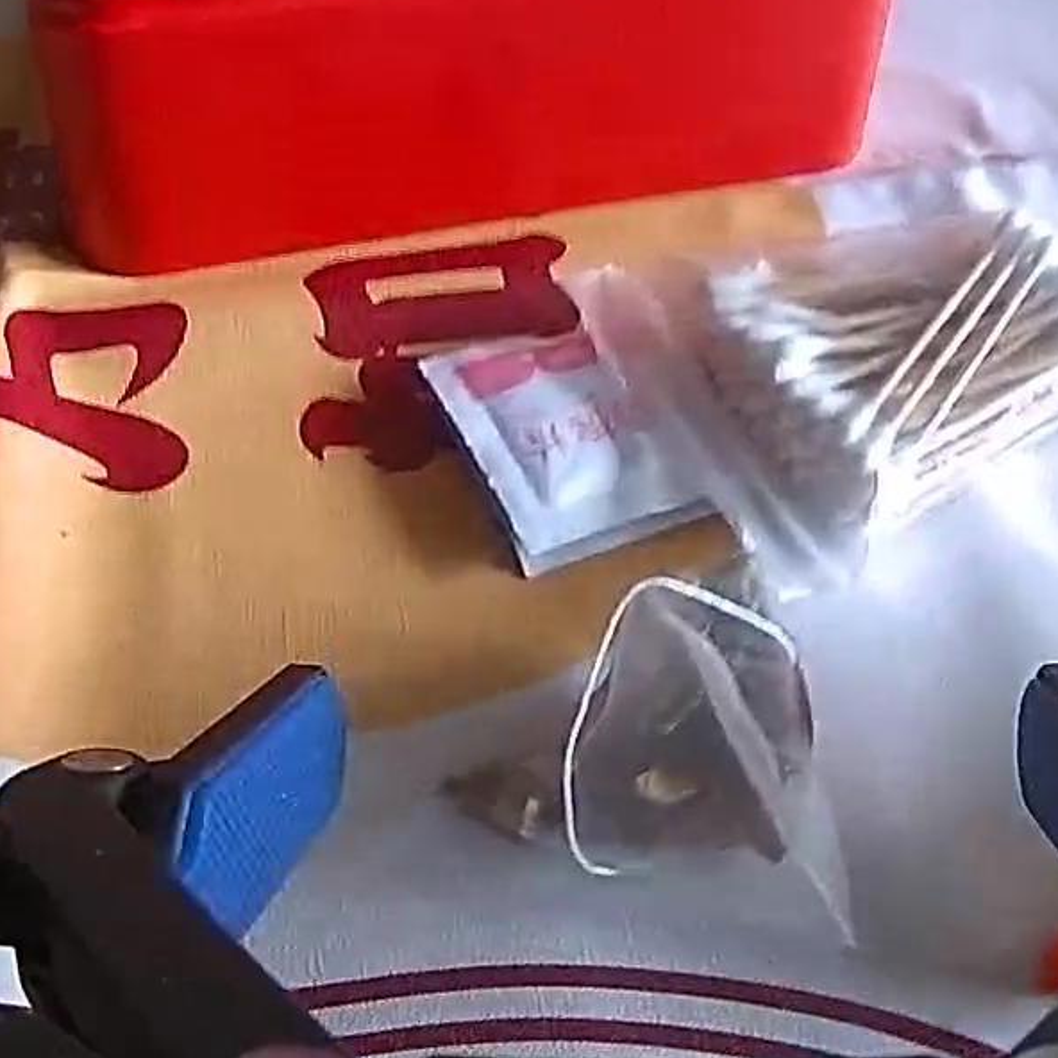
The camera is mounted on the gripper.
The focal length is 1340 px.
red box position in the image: (x=465, y=88)
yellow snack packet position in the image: no yellow snack packet in view
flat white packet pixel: (x=547, y=456)
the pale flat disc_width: can't see any pale flat disc
